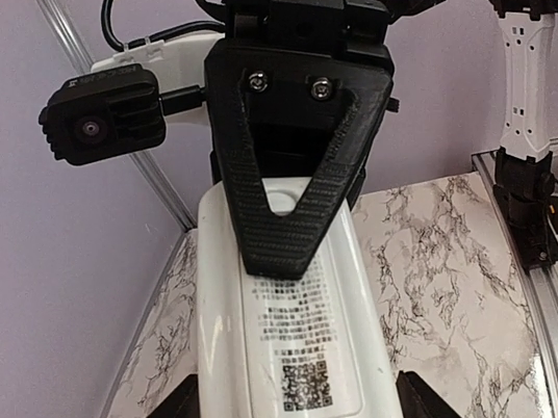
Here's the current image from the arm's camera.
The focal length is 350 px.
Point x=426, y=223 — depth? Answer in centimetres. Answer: About 58.6 centimetres
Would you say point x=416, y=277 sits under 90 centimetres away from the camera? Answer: Yes
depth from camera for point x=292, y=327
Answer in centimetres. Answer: About 7.9 centimetres
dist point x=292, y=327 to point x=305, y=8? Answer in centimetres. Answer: About 10.3 centimetres
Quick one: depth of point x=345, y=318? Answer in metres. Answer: About 0.081 metres
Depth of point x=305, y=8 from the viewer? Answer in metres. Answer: About 0.110 metres
